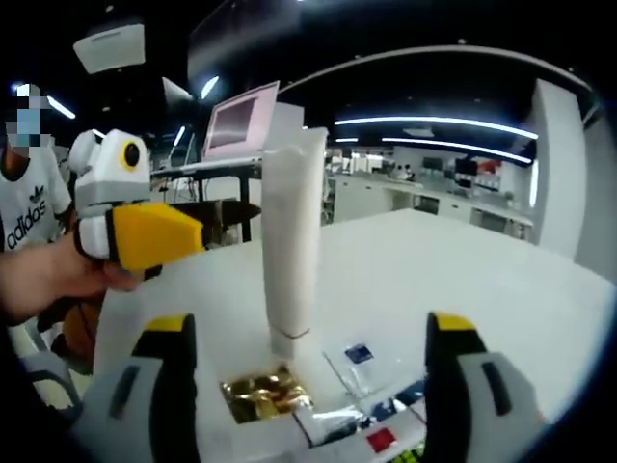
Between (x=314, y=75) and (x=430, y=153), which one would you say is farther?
(x=430, y=153)

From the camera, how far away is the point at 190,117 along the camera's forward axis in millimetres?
1049

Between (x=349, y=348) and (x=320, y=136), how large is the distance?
18.7cm

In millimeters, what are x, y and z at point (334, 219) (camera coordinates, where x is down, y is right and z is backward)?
(-155, 418, -3151)

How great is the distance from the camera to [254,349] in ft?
0.551

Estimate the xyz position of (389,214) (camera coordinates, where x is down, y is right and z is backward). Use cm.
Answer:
(-6.0, 33.5, -77.1)

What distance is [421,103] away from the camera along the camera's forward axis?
2.914m

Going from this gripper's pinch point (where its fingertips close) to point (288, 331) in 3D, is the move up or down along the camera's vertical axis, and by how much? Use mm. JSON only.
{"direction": "down", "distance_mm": 28}

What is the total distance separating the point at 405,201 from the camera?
264.4 centimetres

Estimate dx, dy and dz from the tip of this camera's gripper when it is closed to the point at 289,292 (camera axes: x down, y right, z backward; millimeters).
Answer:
(-10, -24, -13)

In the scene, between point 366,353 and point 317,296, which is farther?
point 317,296

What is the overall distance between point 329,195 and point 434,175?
2.657 m

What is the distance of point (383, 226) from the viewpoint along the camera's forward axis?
58.4 cm

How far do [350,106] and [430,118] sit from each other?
1.855m

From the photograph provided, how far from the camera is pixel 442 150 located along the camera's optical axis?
11.676ft

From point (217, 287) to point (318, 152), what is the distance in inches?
9.57

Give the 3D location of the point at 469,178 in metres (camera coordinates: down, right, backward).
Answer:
(-1.095, 3.533, -3.237)

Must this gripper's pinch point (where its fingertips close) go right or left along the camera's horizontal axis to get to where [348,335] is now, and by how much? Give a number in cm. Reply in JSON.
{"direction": "right", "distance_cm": 3.3}

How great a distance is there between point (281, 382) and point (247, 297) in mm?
137

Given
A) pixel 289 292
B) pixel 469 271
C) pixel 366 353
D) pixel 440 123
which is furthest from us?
pixel 440 123

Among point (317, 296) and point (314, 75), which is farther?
point (314, 75)

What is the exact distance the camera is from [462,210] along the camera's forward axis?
5.527ft

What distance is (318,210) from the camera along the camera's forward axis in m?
0.125

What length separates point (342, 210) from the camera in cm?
298.9

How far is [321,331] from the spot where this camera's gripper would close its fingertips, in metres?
0.089

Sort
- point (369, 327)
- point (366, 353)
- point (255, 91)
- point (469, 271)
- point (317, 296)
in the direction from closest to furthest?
point (366, 353) < point (369, 327) < point (317, 296) < point (469, 271) < point (255, 91)

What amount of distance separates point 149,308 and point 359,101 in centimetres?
469.5
